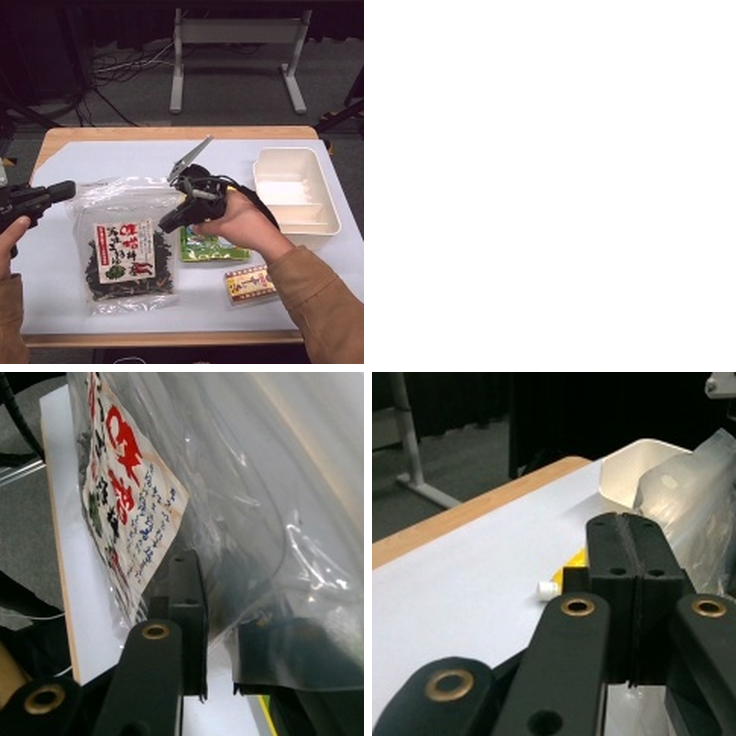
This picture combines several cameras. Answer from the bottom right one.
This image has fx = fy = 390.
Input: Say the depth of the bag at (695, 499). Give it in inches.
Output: About 6.2 inches
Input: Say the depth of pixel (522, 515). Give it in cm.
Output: About 58.5 centimetres
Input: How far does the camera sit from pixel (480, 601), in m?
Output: About 0.433 metres
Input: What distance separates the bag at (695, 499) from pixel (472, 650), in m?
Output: About 0.284 metres
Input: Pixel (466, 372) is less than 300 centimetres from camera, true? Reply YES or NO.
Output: YES
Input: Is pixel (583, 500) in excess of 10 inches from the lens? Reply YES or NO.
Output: YES
